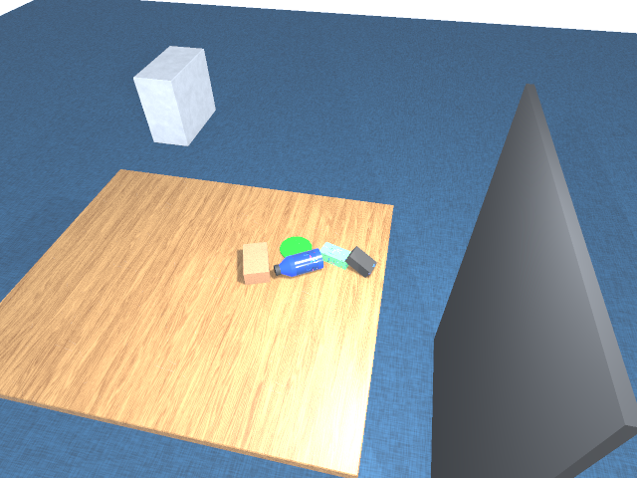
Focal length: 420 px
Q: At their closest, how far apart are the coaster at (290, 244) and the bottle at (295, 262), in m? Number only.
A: 0.015
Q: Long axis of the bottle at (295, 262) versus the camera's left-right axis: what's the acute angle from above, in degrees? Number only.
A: 20
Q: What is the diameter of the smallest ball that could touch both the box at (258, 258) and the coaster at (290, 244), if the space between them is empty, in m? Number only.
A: 0.035
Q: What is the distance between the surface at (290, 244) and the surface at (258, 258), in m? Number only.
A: 0.130
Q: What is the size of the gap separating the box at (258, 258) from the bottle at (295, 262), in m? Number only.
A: 0.012
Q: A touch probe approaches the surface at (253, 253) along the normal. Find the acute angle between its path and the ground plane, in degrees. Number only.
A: 90
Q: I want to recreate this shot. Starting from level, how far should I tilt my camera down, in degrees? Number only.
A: 46
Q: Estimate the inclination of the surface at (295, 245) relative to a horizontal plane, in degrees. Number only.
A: 0
